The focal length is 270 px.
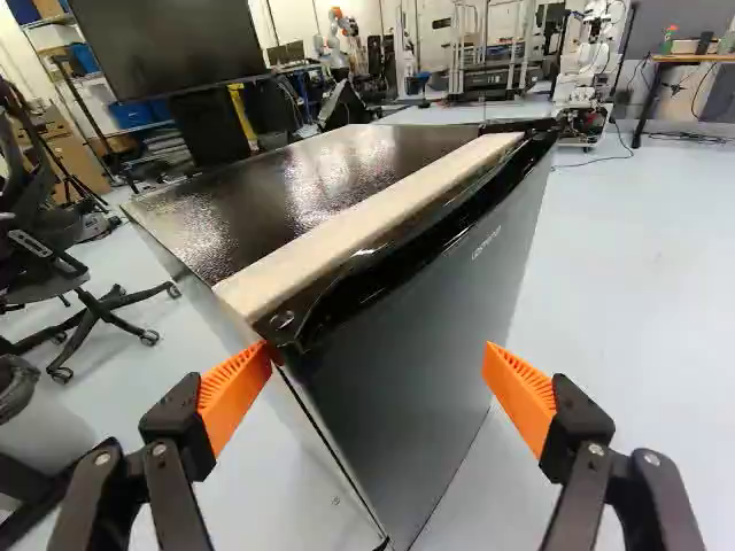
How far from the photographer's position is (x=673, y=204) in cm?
173.2

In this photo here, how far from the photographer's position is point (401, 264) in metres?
0.205

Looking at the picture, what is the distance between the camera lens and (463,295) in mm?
295

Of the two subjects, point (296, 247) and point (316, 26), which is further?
point (316, 26)

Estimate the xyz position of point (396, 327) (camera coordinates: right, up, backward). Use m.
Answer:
(0.013, -0.031, -0.210)

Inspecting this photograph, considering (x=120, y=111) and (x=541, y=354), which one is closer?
(x=541, y=354)

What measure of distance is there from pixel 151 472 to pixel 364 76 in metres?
9.360

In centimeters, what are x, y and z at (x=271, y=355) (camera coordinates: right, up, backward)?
(-6.6, -4.2, -16.9)

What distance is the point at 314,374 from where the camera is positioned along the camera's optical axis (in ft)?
0.524

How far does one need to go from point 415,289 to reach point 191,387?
0.148 m

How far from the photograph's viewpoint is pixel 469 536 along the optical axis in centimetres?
60.4

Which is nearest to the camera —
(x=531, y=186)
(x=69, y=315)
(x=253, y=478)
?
(x=531, y=186)

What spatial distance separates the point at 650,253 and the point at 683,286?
27.4cm

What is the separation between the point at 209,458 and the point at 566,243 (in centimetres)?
184.1

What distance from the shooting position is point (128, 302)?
1.352m

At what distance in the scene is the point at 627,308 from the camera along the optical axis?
1.121m

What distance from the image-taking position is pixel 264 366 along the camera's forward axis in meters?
0.174
